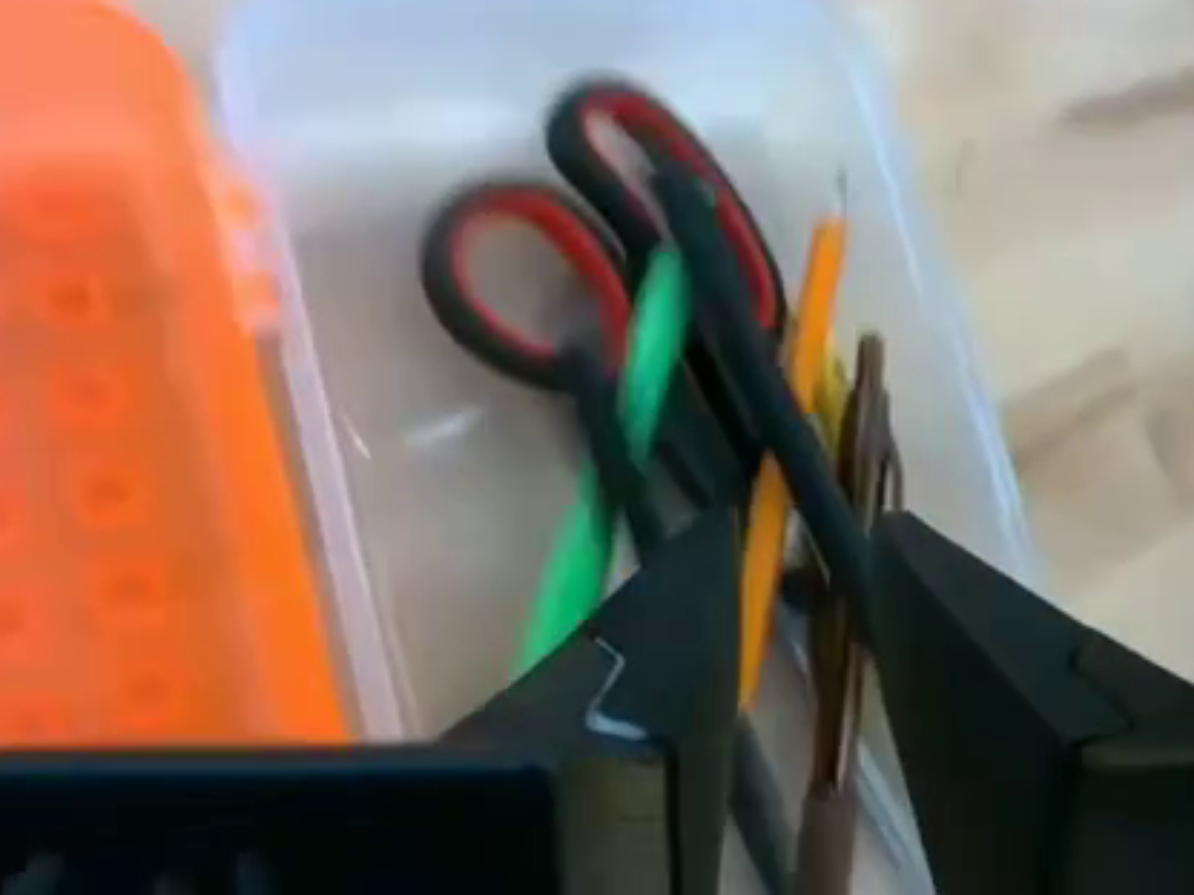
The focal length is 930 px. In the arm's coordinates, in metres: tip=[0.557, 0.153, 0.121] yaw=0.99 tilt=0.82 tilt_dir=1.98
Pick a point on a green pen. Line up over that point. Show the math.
Green pen: at (578, 566)
Spot straight below the gripper: (501, 612)
Error right in the picture ~ 0.009 m
Error up in the picture ~ 0.008 m
Picture right, in the arm's axes = (cos(yaw), sin(yaw)) = (cos(0.99), sin(0.99)) = (0.549, 0.836)
Picture up, in the arm's axes = (-sin(yaw), cos(yaw)) = (-0.836, 0.549)
Move = error right * picture right + error up * picture up = 0.009 * (0.549, 0.836) + 0.008 * (-0.836, 0.549) = (-0.002, 0.012) m
Target = tip + move = (0.557, 0.153) + (-0.002, 0.012) = (0.555, 0.165) m
Length of the move = sqrt((-0.002)**2 + 0.012**2) = 0.012 m
Lined up before moving (within 0.02 m)? 0.012 < 0.02, so yes
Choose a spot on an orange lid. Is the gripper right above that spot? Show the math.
Orange lid: at (61, 598)
Spot straight below the gripper: (501, 612)
Error right in the picture ~ -0.082 m
Error up in the picture ~ -0.001 m
Picture right, in the arm's axes = (cos(yaw), sin(yaw)) = (cos(0.99), sin(0.99)) = (0.549, 0.836)
Picture up, in the arm's axes = (-sin(yaw), cos(yaw)) = (-0.836, 0.549)
Move = error right * picture right + error up * picture up = -0.082 * (0.549, 0.836) + (-0.001) * (-0.836, 0.549) = (-0.044, -0.069) m
Target = tip + move = (0.557, 0.153) + (-0.044, -0.069) = (0.513, 0.084) m
Length of the move = sqrt((-0.044)**2 + (-0.069)**2) = 0.082 m
Lined up (within 0.02 m)? 0.082 >= 0.02, so no
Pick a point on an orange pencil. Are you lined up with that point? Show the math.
Orange pencil: at (767, 509)
Spot straight below the gripper: (501, 612)
Error right in the picture ~ 0.046 m
Error up in the picture ~ 0.022 m
Picture right, in the arm's axes = (cos(yaw), sin(yaw)) = (cos(0.99), sin(0.99)) = (0.549, 0.836)
Picture up, in the arm's axes = (-sin(yaw), cos(yaw)) = (-0.836, 0.549)
Move = error right * picture right + error up * picture up = 0.046 * (0.549, 0.836) + 0.022 * (-0.836, 0.549) = (0.007, 0.051) m
Target = tip + move = (0.557, 0.153) + (0.007, 0.051) = (0.564, 0.204) m
Length of the move = sqrt(0.007**2 + 0.051**2) = 0.051 m
Lined up (within 0.02 m)? 0.051 >= 0.02, so no
